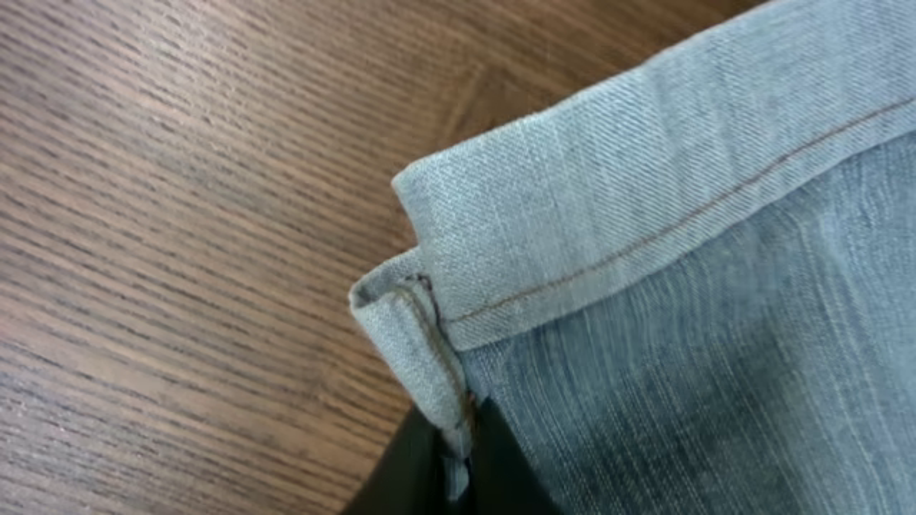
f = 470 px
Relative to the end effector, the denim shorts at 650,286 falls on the right.
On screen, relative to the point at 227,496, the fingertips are higher.
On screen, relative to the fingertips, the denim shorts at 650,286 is higher.
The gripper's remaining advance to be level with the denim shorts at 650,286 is 0.8 in.
